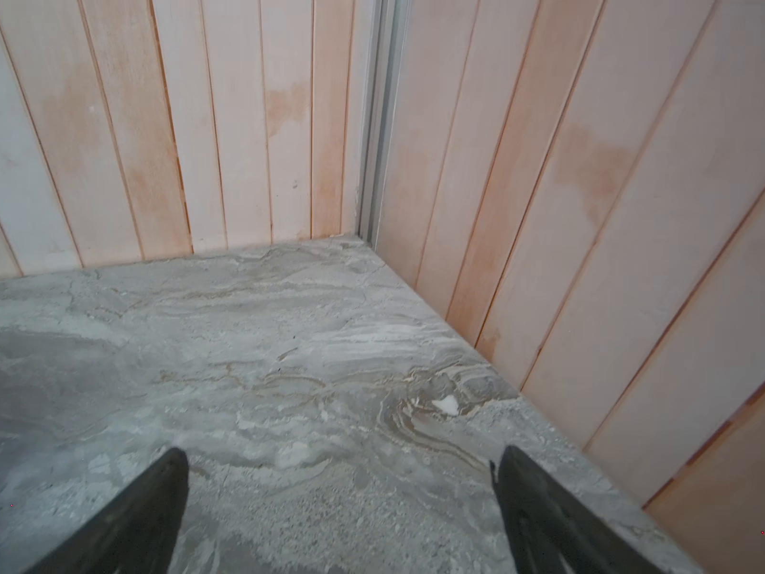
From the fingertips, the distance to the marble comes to 20.6 cm.
